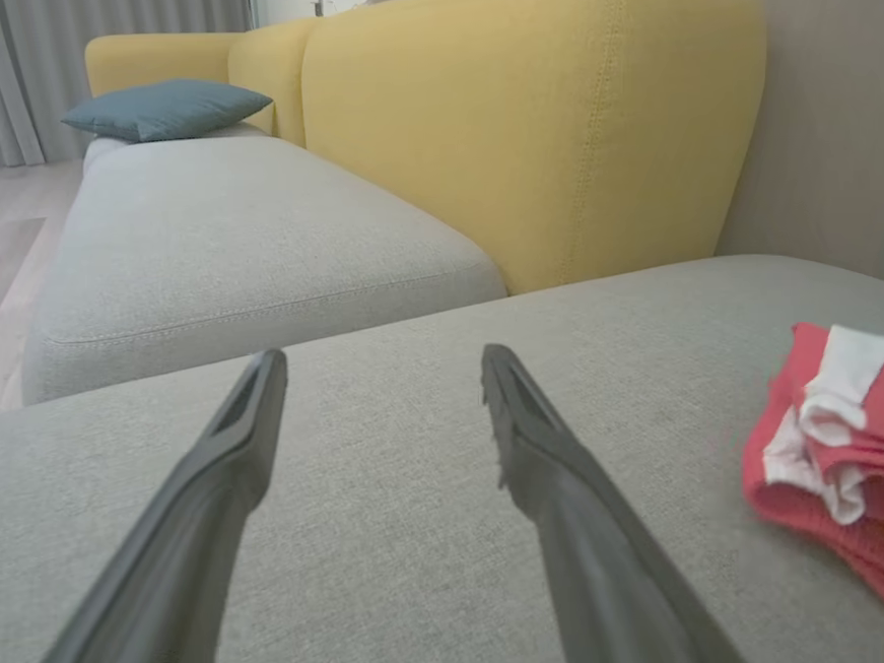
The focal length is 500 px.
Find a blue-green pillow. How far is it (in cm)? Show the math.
Position in the image: (181, 108)
Edge pixels: (62, 120), (271, 99)
Size in pixels = √((271 - 62)² + (120 - 99)²) = 210 px
True size ≈ 66.7 cm
Distance = focal length · true size / size in pixels = 500 · 66.7 / 210 = 158.8 cm
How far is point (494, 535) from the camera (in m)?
0.21
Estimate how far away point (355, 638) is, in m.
0.18
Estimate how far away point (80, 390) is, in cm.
46.0
